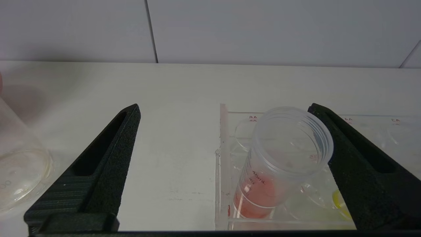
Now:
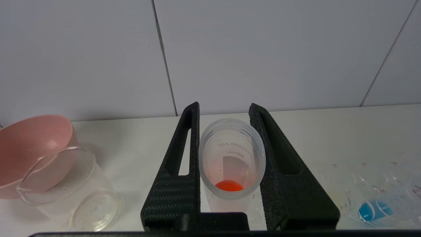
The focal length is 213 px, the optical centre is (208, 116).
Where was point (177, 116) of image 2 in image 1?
[157, 63]
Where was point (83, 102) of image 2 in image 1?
[21, 29]
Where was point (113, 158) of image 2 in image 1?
[55, 107]
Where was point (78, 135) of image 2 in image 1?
[14, 76]
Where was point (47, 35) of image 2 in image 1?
out of view
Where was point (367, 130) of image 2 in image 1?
[409, 95]
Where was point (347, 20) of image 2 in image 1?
out of view
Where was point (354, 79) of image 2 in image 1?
[400, 23]
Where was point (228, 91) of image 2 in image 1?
[226, 28]
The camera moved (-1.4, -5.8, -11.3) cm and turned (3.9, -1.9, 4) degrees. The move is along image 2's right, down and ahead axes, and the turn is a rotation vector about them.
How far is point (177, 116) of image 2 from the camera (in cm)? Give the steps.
In image 1: (157, 63)
Lens distortion: small
Without the rotation = (157, 63) rotated by (-3.9, 1.9, -4) degrees = (162, 82)
Parallax in y = 82 - 116 = -34 px
Pixels from centre = 82 - 116 = -34 px
Depth = (focal length × move down - pixels from centre × move ahead) / parallax = (213 × (-5.8) - (-34) × (-11.3)) / (-34) = (-1235.4 - 384.2) / (-34) = -1619.6 / (-34) = 47.6 cm
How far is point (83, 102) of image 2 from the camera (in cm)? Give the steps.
In image 1: (21, 29)
Lens distortion: small
Without the rotation = (21, 29) rotated by (-3.9, 1.9, -4) degrees = (32, 60)
Parallax in x = 32 - 83 = -51 px
Pixels from centre = 32 - 208 = -176 px
Depth = (focal length × move right - pixels from centre × move ahead) / parallax = (213 × (-1.4) - (-176) × (-11.3)) / (-51) = (-298.2 - 1988.8) / (-51) = -2287 / (-51) = 44.8 cm
